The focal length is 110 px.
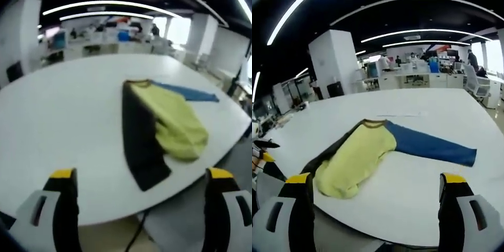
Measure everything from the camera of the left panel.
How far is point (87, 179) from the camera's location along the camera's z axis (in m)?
0.228

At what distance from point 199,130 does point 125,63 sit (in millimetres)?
692

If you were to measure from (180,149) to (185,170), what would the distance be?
61 mm

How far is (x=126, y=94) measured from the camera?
43.3cm

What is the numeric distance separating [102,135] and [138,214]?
0.742 feet

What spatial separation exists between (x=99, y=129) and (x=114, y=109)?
0.100m

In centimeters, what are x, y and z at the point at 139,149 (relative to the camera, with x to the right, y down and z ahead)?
(3.4, 5.9, 27.8)

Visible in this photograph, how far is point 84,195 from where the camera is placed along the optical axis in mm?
202

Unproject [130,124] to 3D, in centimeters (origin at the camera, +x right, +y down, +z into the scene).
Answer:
(1.3, -0.4, 33.4)

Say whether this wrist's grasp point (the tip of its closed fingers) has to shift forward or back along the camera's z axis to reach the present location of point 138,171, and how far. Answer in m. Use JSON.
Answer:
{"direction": "forward", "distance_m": 0.119}

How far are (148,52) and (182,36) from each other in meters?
3.137

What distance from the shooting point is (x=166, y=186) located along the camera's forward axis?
221mm

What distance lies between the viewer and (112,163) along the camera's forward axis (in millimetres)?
261

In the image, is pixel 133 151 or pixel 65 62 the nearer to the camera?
pixel 133 151

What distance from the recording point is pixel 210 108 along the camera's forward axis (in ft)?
1.435

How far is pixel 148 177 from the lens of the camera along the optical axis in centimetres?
23.4

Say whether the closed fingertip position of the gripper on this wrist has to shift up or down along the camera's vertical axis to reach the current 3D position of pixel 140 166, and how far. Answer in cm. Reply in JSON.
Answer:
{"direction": "down", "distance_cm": 4.9}

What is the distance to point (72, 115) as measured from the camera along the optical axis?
361 millimetres

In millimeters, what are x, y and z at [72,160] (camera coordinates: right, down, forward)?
(-139, 88, 256)

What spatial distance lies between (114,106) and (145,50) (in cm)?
245.5

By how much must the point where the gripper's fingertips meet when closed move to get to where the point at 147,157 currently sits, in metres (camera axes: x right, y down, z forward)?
(0.038, 0.030, 0.140)

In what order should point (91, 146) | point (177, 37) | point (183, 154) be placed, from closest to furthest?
point (183, 154) < point (91, 146) < point (177, 37)

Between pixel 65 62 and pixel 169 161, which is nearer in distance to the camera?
pixel 169 161

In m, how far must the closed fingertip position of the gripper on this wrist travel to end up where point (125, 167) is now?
0.140

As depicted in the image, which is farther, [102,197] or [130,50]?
[130,50]

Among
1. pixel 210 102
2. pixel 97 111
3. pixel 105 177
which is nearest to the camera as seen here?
pixel 105 177

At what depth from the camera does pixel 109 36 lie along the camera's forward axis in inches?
71.21
